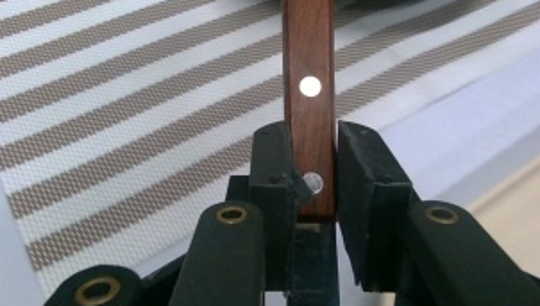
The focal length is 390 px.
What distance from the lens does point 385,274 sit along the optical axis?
83mm

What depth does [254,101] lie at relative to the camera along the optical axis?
184 millimetres

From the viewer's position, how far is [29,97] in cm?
17.4

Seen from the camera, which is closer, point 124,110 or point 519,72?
point 124,110

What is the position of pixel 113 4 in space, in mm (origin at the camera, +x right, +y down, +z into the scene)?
(-80, -76, 199)

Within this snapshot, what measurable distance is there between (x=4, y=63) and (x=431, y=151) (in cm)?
20.4

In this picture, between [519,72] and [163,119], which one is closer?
[163,119]

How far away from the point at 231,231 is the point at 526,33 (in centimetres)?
22.9

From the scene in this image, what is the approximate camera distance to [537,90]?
0.664ft

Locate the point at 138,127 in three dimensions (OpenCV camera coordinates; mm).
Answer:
(-58, -11, 173)

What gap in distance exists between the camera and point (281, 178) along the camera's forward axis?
8.0cm

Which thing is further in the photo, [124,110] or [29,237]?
[124,110]

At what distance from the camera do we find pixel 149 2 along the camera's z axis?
0.202m

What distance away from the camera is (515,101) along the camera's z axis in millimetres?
198

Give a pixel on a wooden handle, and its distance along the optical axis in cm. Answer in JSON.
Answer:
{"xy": [306, 70], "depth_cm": 10.5}

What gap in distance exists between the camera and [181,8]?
0.664 feet

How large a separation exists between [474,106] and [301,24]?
0.426ft

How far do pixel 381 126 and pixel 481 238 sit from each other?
123 mm
